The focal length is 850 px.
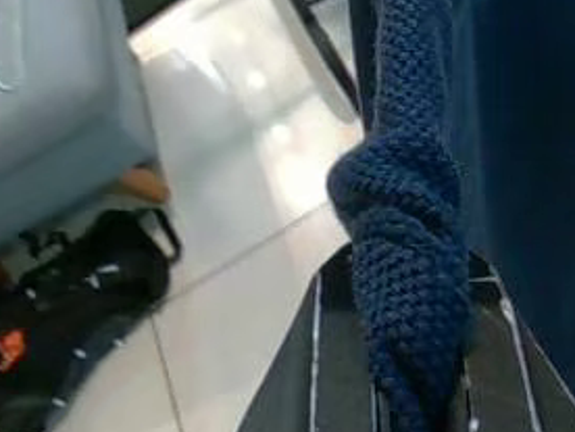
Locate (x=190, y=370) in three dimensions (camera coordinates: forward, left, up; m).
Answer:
(1.210, 0.136, -0.216)

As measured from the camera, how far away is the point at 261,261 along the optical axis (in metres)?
1.243

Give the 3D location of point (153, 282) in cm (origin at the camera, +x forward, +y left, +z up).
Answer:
(125.0, 19.6, -9.6)

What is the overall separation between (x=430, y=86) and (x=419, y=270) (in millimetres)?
21

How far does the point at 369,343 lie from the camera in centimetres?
7.6

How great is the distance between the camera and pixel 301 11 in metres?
1.277

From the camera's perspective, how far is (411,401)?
2.93 inches

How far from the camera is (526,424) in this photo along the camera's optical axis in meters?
0.070

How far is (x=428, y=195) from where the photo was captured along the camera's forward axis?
8.2 centimetres

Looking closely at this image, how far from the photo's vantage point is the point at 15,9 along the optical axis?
47.16 inches

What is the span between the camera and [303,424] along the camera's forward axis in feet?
0.233

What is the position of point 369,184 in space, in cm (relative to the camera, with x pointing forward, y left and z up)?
(8.2, -0.8, 0.3)

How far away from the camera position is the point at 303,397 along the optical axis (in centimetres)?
7.3
